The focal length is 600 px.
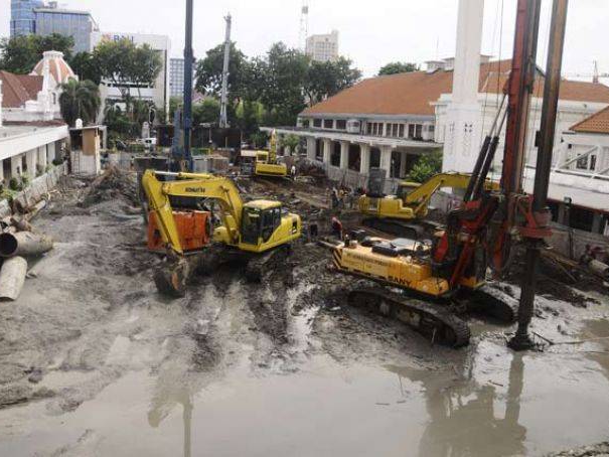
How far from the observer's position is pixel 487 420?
33.3 feet

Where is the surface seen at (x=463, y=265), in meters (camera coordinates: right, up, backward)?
(3.62, -0.84, -13.63)

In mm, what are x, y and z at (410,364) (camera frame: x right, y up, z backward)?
(2107, -2721, -11922)

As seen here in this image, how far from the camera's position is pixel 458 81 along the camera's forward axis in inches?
1133

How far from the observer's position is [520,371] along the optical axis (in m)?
11.9

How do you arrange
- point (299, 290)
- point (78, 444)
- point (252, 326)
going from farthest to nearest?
point (299, 290) → point (252, 326) → point (78, 444)

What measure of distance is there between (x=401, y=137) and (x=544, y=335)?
89.5 feet

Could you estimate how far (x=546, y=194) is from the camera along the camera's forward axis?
38.6 feet

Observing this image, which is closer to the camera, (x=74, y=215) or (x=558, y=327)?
(x=558, y=327)

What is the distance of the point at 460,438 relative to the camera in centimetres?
953

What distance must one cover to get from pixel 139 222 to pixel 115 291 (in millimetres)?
9237

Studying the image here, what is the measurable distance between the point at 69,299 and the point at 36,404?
4.91 metres

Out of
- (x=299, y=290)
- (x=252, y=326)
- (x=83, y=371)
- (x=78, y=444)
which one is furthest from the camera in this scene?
(x=299, y=290)

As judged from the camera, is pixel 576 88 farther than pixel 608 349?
Yes

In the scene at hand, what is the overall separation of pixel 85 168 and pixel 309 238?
23.0m

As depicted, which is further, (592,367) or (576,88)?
(576,88)

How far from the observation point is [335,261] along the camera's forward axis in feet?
49.9

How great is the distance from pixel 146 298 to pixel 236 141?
41487 millimetres

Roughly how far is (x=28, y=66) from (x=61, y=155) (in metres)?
39.0

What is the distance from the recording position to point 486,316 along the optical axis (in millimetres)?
14888

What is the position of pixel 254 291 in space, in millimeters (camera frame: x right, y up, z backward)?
(-1324, -1654, -15624)

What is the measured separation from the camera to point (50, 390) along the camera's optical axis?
978 centimetres

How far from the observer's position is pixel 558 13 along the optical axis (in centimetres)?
1147
